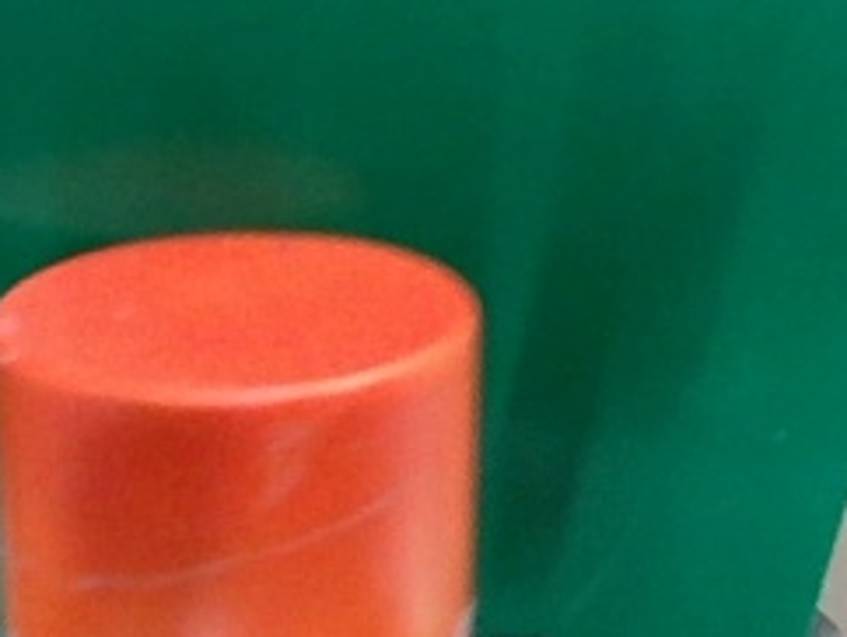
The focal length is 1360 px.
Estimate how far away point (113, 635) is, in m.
0.113
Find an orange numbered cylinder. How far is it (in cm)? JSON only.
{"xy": [239, 628], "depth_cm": 11.0}
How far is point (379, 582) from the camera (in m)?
0.114
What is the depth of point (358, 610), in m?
0.114
